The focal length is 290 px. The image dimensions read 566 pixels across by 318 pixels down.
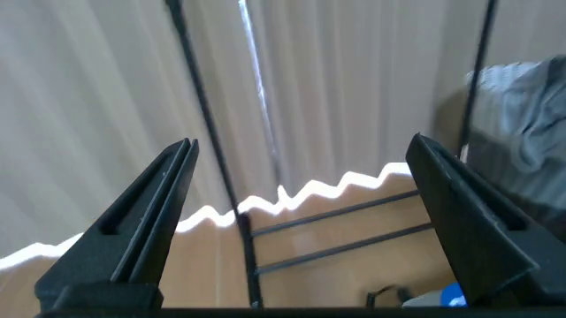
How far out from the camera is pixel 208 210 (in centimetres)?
117.7

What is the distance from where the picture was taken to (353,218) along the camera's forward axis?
106.6 cm

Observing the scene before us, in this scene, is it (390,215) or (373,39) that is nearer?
(373,39)

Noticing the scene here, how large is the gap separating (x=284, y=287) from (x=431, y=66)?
878 mm

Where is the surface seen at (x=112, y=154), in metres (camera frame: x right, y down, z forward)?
(-0.566, -0.004, 0.976)

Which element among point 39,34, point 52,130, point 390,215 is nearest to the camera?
point 39,34

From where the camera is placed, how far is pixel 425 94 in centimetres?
104.6

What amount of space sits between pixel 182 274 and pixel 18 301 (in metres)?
0.589

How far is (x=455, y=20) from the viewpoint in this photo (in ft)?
2.993

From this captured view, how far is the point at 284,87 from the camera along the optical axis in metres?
0.949

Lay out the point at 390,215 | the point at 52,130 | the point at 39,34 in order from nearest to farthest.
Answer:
1. the point at 39,34
2. the point at 52,130
3. the point at 390,215

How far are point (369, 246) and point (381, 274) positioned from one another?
0.351 feet

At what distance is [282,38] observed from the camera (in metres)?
0.878

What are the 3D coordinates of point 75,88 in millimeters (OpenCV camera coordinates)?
(-602, -196, 848)

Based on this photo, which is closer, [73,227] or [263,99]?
[263,99]

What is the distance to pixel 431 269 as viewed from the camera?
0.858 metres

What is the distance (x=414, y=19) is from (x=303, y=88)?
402 millimetres

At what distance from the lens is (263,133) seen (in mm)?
997

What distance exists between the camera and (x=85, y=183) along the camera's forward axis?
101.2 centimetres

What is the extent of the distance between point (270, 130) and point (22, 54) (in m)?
0.713

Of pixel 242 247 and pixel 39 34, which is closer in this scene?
pixel 39 34

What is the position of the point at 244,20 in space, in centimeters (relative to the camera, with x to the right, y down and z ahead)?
(-9.8, -37.2, 79.9)

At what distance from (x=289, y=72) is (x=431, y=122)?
1.965 feet
